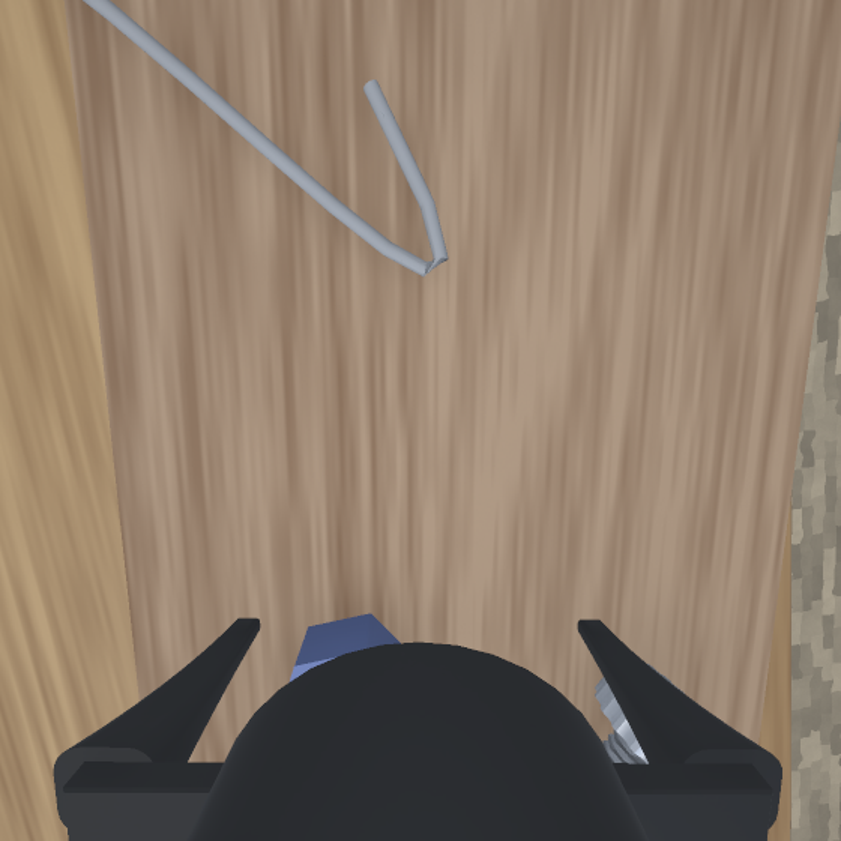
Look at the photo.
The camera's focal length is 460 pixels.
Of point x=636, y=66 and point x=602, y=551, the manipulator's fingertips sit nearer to point x=602, y=551.
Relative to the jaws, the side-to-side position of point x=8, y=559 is 5.4 in left.
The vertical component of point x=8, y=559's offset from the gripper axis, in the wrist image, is 0.5 in up.
